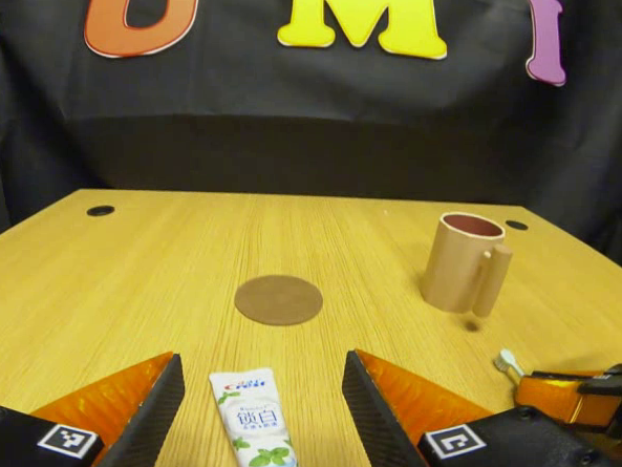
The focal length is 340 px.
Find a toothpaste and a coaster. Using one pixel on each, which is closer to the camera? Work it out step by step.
Toothpaste: pixel (262, 452), depth ≈ 15.3 cm
Coaster: pixel (278, 300), depth ≈ 33.5 cm
Comparison: 15.3 < 33.5
Closer to the camera: toothpaste
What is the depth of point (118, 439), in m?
0.07
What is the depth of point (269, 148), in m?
0.68
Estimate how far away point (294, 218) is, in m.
0.56
